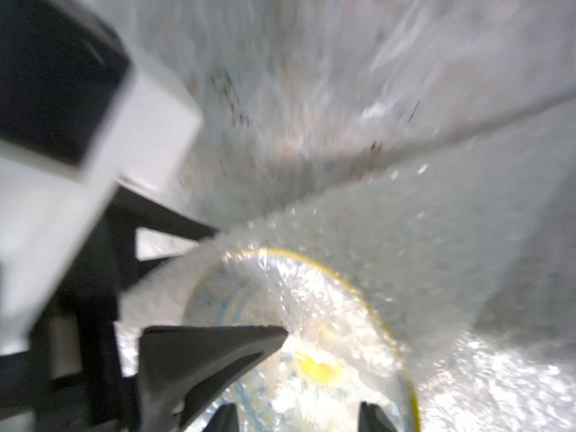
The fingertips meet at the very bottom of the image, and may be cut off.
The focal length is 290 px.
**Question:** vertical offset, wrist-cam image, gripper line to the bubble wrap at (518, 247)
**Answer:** 1.4 inches up

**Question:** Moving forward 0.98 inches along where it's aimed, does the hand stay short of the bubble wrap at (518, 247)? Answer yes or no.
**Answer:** Yes

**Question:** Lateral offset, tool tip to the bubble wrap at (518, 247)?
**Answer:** 3.8 inches right

